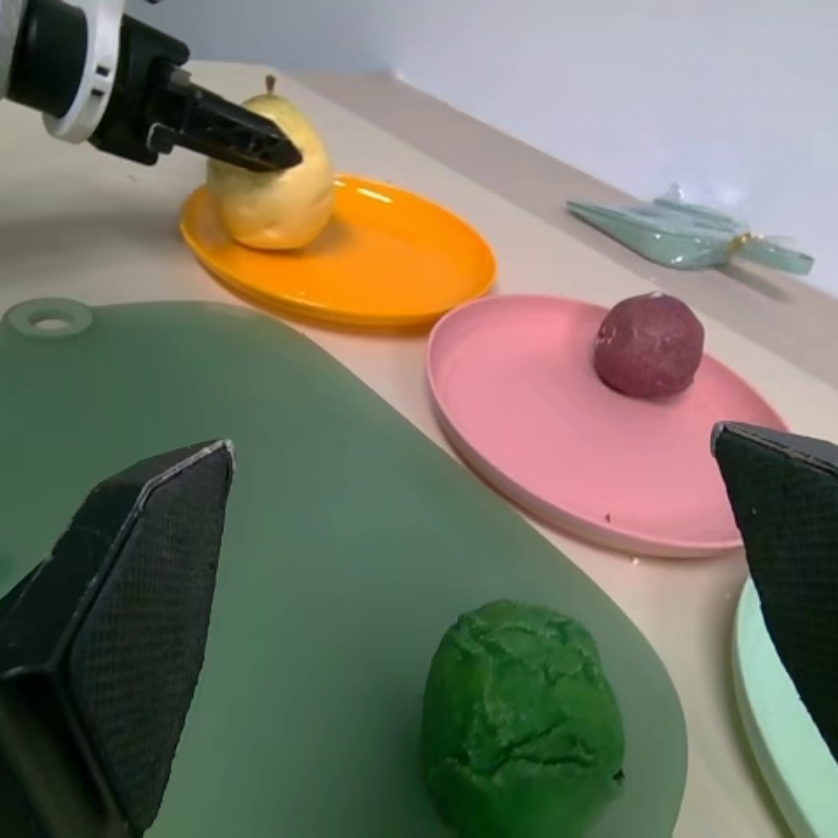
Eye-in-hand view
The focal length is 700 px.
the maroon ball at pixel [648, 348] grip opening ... 55 millimeters
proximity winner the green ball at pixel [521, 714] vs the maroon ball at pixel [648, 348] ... the green ball
